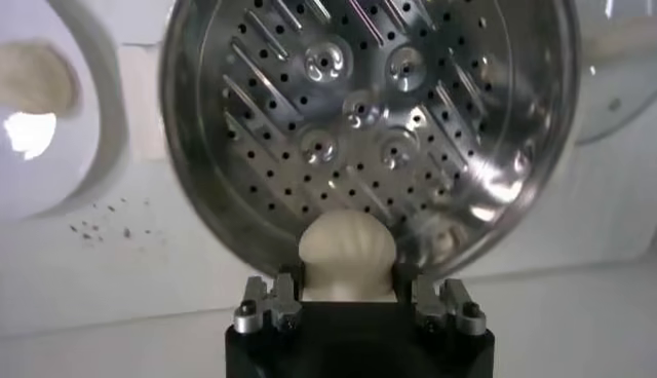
- the depth at the point at (156, 211), in meters? A rough figure will do.
= 0.46
- the depth at the perforated floor near (371, 113), in meters? A rough figure will do.
= 0.29
- the depth at the point at (140, 351), in meters? A rough figure will do.
= 0.46
- the depth at the point at (85, 249), in meters? A rough figure will do.
= 0.47
- the depth at the point at (442, 213), in meters? A rough figure will do.
= 0.32
- the depth at the point at (593, 123), in meters? A rough figure will do.
= 0.47
- In this picture, how far from the camera is the point at (471, 223), in meters? A rough figure will do.
= 0.30
